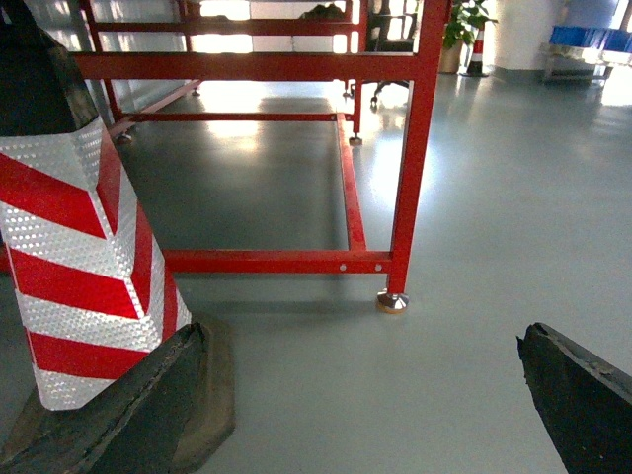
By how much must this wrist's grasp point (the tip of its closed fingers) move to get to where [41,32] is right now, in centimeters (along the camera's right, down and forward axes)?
(-33.0, -26.8, 35.3)

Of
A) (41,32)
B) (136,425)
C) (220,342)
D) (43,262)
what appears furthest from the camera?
(220,342)

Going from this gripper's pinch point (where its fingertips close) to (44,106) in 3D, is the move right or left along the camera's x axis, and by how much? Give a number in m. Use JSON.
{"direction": "left", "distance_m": 0.329}

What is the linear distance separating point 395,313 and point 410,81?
1.710 feet

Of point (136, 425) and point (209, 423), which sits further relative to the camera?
point (209, 423)

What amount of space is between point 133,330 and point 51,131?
11.44 inches

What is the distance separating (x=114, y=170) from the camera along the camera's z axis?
1.871ft

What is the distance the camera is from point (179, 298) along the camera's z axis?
2.480 feet

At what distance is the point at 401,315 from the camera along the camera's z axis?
946 millimetres

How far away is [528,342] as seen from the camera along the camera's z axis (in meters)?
0.100

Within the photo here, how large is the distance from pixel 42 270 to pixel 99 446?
1.883 ft

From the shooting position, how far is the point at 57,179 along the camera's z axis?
48.4 cm

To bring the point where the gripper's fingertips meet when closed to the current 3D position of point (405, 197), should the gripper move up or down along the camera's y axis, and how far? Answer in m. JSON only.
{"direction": "up", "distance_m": 0.119}

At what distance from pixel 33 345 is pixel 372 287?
0.723 metres

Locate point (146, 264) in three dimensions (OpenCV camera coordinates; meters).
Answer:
(-0.278, 0.030, 0.627)

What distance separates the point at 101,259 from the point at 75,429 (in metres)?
0.539

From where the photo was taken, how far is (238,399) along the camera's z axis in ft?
2.450

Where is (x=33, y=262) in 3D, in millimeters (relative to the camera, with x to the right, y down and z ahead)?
(-380, 22, 519)

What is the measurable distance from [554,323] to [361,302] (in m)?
0.438

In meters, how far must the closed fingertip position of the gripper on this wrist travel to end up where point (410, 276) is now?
1.003

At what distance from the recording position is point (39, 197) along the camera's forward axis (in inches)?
19.23

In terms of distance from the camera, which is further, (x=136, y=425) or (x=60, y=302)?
(x=60, y=302)

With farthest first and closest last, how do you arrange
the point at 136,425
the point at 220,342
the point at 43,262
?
the point at 220,342 → the point at 43,262 → the point at 136,425

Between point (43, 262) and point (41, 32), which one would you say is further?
point (43, 262)

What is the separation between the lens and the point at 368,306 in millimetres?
977

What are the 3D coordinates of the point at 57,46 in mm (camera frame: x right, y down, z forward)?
(-315, -236, 470)

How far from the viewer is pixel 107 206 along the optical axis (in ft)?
1.735
